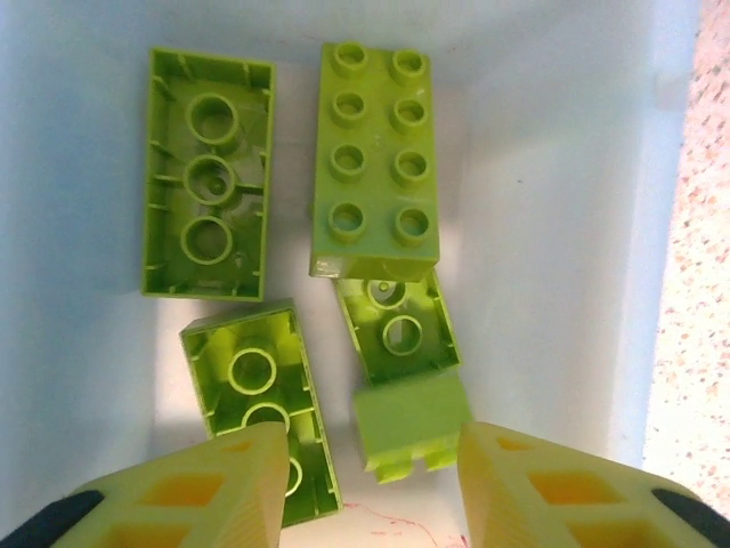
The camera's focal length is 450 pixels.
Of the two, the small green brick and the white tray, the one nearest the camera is the white tray.
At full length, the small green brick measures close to 32 mm.
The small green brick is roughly 23 mm across.
